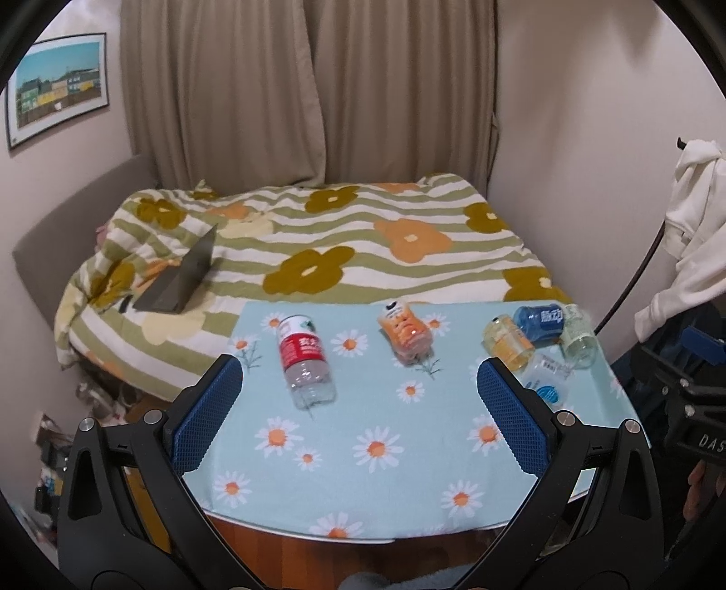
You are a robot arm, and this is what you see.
(1) Of the yellow bottle at (507, 347) and the white-label bottle at (547, 381), which has the smaller depth?
Solution: white-label bottle
(2) If you stretched a string from the white-label bottle at (547, 381) straight to the yellow bottle at (507, 347), how long would it be (cm)? Number only.
Solution: 8.5
(3) How far apart are the daisy-print tablecloth at (377, 449) and the blue bottle at (540, 320) in real space, point to point (cm)? Number only.
Solution: 33.1
(4) Between the pale green bottle at (577, 338) and the orange bottle at (405, 335), what's the distance (cm)? Number only.
Solution: 30.9
